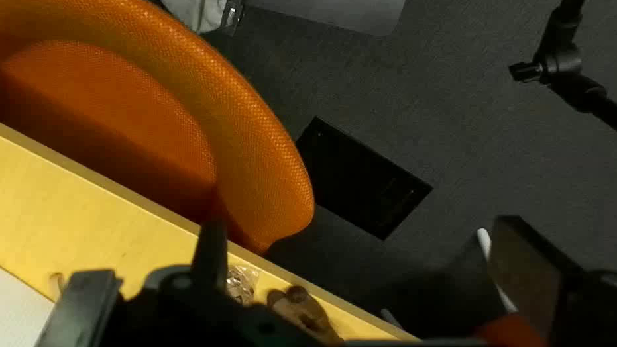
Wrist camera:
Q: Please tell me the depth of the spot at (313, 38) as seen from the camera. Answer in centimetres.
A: I'd estimate 132.7 cm.
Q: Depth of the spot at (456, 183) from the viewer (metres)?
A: I'd say 1.542 m.
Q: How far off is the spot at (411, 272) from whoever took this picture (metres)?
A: The depth is 1.697 m.
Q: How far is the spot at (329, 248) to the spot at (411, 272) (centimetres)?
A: ~30.2 cm
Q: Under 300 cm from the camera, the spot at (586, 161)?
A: yes
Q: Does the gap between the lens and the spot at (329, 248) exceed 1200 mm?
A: yes
